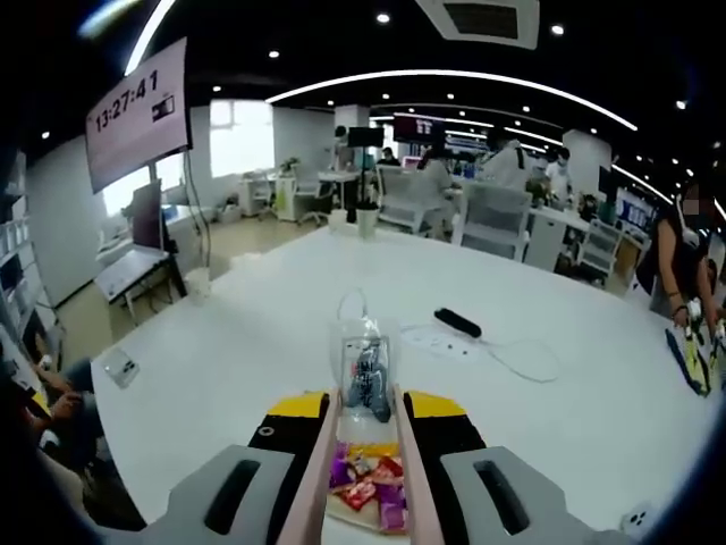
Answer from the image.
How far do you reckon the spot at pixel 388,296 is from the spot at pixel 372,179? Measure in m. 3.921 meters
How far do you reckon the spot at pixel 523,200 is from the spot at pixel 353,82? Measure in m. 4.800 meters
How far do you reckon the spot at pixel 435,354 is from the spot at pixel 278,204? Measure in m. 4.010 meters
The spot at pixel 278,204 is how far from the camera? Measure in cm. 378.4 centimeters
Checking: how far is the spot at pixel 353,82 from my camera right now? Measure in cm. 384.3 centimeters
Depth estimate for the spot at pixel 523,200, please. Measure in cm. 115.8 centimeters
